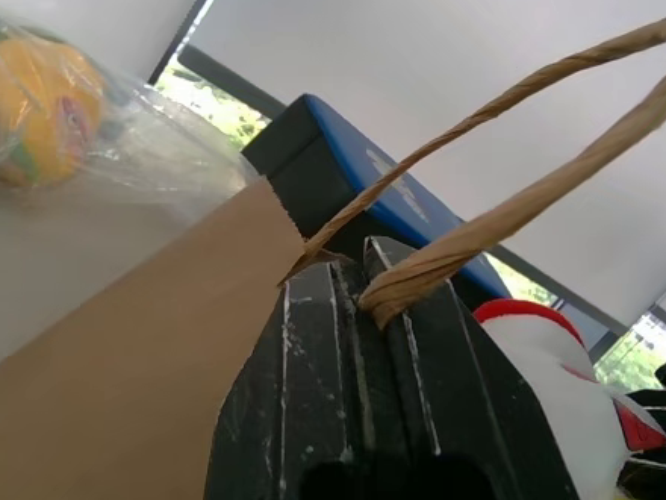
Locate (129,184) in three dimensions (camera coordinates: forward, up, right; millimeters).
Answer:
(453, 51, -157)

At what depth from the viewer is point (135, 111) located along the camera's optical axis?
0.48m

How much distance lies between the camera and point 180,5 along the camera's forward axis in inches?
28.90

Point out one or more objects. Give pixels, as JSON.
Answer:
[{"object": "loop handle", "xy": [539, 99]}]

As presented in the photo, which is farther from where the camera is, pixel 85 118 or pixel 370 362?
pixel 85 118

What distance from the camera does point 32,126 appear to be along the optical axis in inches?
14.71

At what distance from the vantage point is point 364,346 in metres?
0.07

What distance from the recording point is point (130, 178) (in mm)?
457

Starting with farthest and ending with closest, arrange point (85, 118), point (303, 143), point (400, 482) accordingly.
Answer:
1. point (303, 143)
2. point (85, 118)
3. point (400, 482)

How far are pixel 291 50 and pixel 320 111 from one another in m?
0.27

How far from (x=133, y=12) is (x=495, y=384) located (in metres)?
0.76

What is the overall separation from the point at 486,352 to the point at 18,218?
1.247 feet

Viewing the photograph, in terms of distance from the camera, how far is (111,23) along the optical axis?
0.70 m

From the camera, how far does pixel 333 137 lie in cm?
56.5

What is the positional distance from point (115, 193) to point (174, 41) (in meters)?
0.39

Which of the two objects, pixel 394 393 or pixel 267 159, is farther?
pixel 267 159

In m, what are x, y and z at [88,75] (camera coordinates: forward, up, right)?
(0.434, 0.131, -0.183)

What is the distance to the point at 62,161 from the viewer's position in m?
0.39
